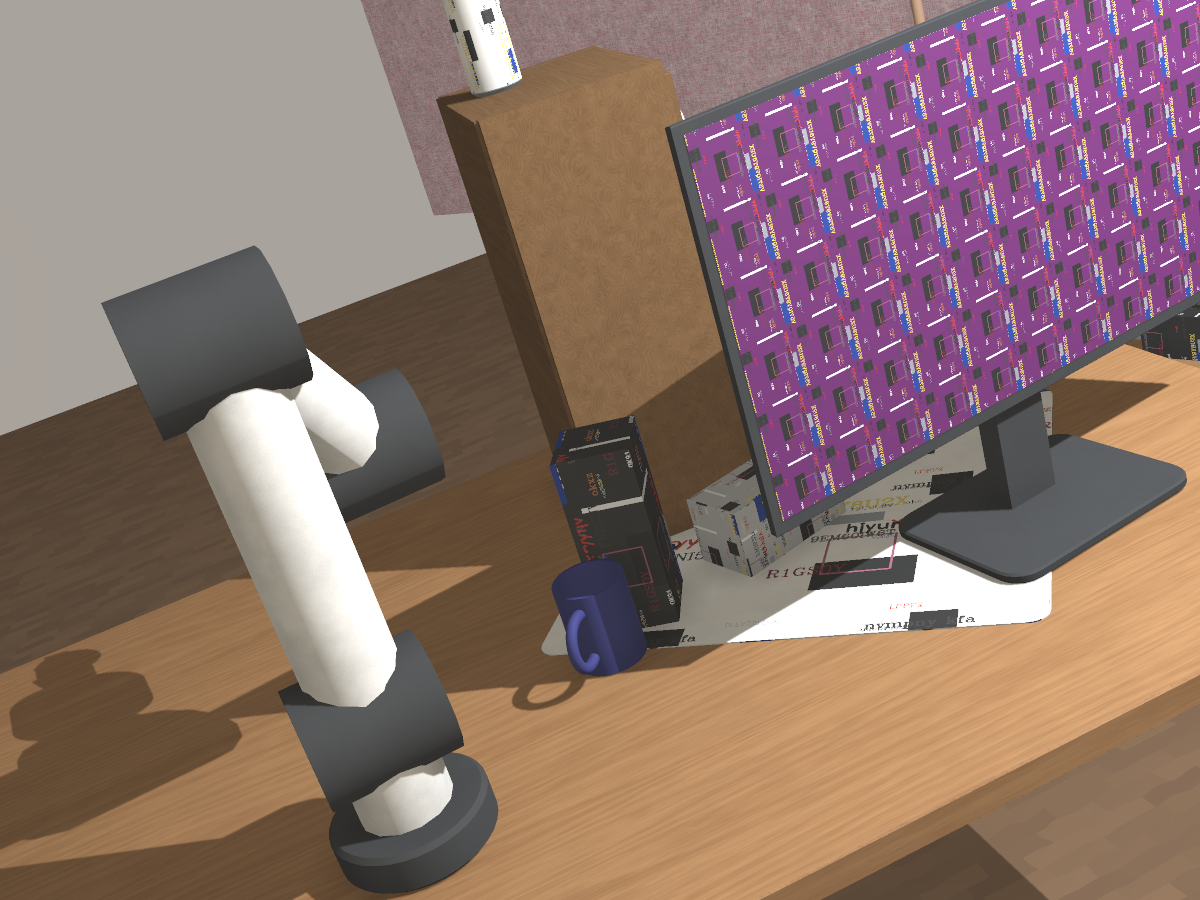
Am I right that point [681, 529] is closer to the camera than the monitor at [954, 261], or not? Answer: Nope
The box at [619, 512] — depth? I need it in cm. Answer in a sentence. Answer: The camera is 119.7 cm from the box at [619, 512].
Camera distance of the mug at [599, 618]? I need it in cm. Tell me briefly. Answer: Looks like 116.9 cm.
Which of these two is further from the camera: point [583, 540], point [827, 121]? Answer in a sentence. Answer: Point [583, 540] sits farther back.
